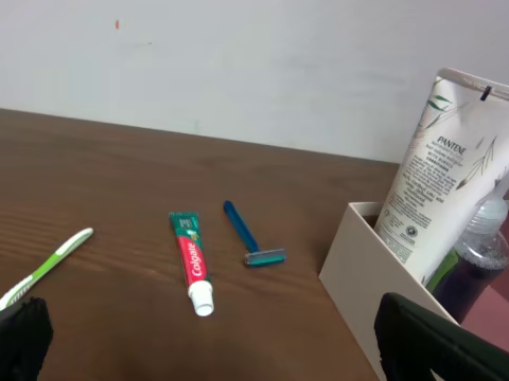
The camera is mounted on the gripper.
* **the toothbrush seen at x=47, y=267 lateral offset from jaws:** 14.6 centimetres left.
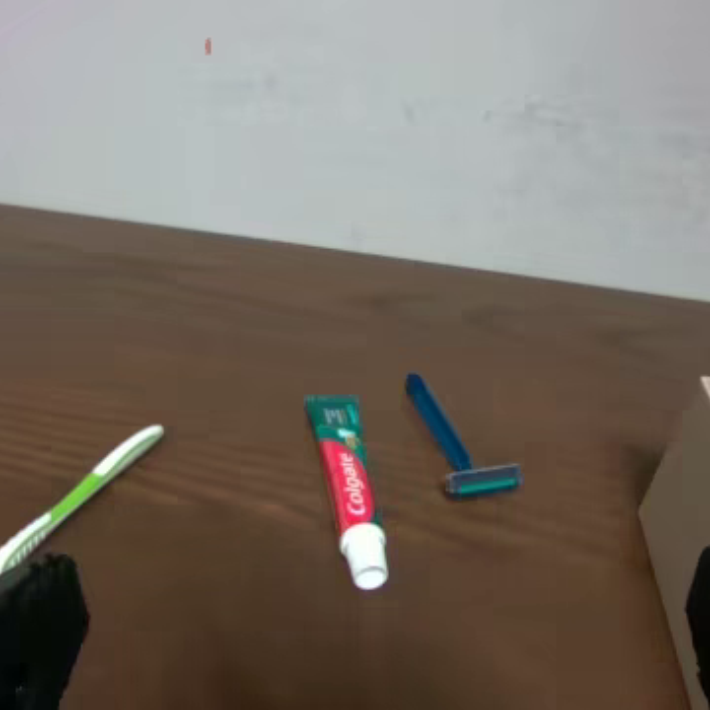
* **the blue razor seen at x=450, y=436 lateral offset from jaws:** 4.7 centimetres right.
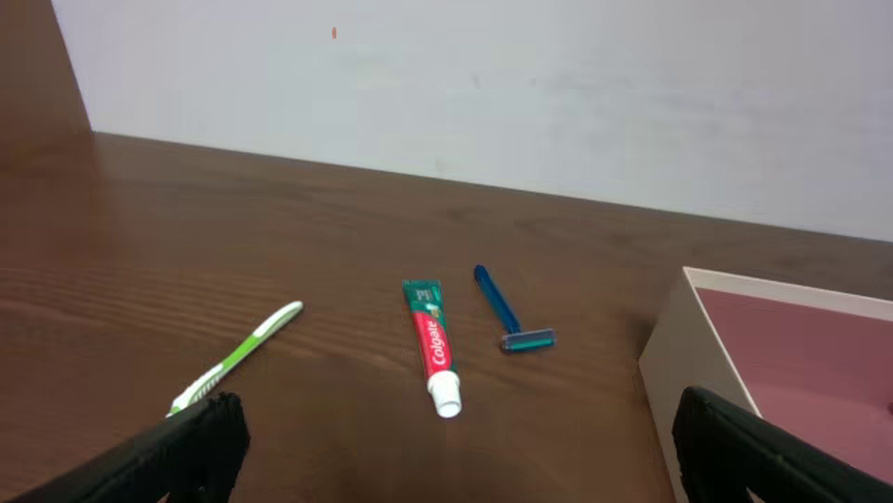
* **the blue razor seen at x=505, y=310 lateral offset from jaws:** 4.6 centimetres right.
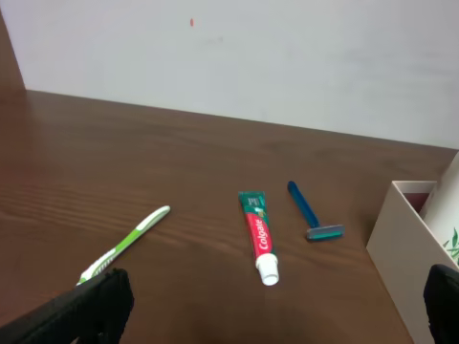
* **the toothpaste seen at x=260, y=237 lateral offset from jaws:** 1.1 centimetres left.
